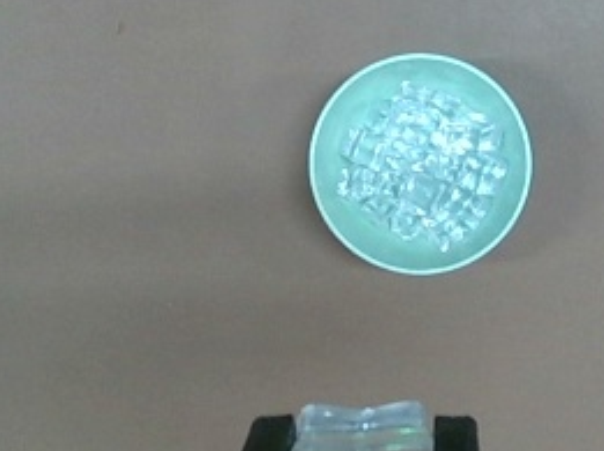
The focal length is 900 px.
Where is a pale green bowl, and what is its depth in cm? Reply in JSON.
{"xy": [366, 89], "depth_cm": 55.8}
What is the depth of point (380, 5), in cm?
58.5
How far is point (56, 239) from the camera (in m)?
0.603
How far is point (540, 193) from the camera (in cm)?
59.3
